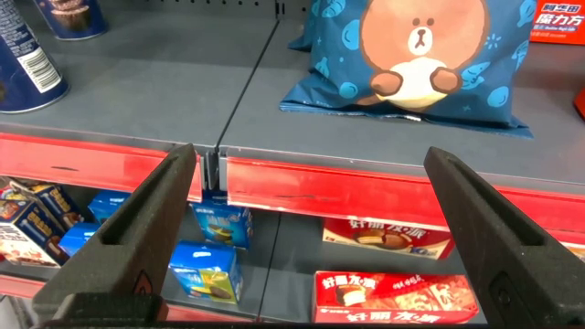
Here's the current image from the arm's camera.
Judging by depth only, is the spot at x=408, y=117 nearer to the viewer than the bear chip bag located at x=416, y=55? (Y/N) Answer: N.
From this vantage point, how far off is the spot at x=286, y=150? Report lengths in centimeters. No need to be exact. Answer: 24
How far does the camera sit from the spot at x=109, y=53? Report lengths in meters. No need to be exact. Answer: 0.38
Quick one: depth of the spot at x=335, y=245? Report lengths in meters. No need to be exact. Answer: 0.63
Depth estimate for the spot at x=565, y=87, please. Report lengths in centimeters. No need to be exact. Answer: 30
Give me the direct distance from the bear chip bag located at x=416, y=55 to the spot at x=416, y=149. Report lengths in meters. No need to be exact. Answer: 0.07
